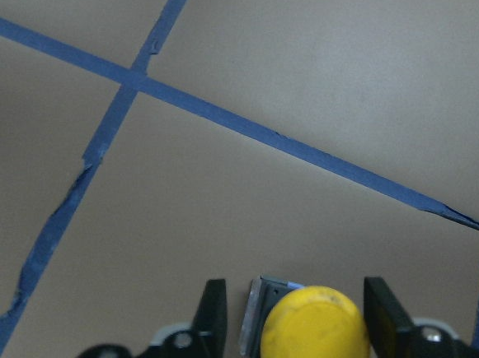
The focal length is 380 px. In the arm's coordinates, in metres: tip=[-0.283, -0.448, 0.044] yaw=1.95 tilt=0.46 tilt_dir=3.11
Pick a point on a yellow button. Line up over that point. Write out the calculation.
Yellow button: at (317, 321)
Where the gripper would land: (293, 298)
Gap right in the picture ≈ -0.001 m
Gap up in the picture ≈ -0.006 m
Picture right, in the arm's axes = (cos(yaw), sin(yaw)) = (cos(1.95), sin(1.95)) = (-0.370, 0.929)
Picture up, in the arm's axes = (-sin(yaw), cos(yaw)) = (-0.929, -0.370)
Move = gap right × picture right + gap up × picture up = -0.001 × (-0.370, 0.929) + (-0.006) × (-0.929, -0.370) = (0.006, 0.001) m
Target = tip + move = (-0.283, -0.448) + (0.006, 0.001) = (-0.277, -0.447) m
Distance to move = √(0.006² + 0.001²) = 0.006 m
Lined up already (within 0.02 m)? 0.006 < 0.02, so yes
